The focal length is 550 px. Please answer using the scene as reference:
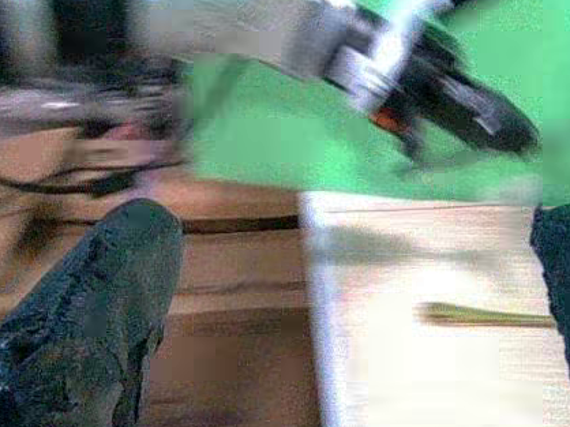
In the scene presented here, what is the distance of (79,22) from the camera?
0.792ft

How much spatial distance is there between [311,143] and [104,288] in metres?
0.37

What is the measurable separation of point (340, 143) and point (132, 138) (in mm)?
592

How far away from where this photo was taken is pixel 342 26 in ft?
0.92

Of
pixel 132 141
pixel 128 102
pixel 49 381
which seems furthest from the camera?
pixel 128 102

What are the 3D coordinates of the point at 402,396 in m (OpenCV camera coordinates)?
(0.068, 0.104, 0.319)

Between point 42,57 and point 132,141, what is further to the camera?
point 132,141

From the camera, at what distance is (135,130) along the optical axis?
983mm

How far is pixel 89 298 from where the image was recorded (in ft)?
0.24

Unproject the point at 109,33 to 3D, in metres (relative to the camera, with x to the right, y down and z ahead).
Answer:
(-0.078, -0.081, 0.249)

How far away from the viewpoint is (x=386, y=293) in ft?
1.24

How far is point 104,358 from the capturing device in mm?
74

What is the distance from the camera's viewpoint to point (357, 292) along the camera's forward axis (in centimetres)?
37.9

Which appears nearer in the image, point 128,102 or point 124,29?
point 124,29

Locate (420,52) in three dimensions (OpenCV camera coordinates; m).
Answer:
(0.072, -0.085, 0.286)

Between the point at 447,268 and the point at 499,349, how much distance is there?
7.1cm

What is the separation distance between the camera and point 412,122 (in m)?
0.31

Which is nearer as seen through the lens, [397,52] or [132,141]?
[397,52]

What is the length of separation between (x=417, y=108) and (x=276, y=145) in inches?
6.31

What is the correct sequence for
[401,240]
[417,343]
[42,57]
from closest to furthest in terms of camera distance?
[42,57] → [417,343] → [401,240]

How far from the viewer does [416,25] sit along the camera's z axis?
28.0cm

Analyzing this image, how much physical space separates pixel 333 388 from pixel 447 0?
0.736 ft
